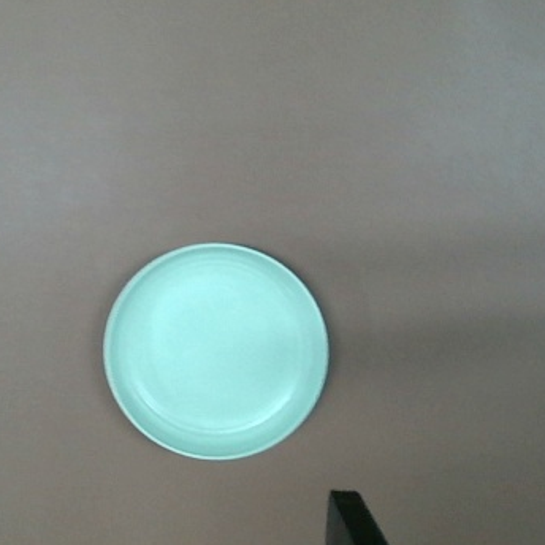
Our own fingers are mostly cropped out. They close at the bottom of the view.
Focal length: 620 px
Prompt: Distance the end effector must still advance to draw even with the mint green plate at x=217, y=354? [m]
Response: 0.408 meters

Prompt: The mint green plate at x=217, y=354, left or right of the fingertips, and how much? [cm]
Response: 3.8 centimeters right

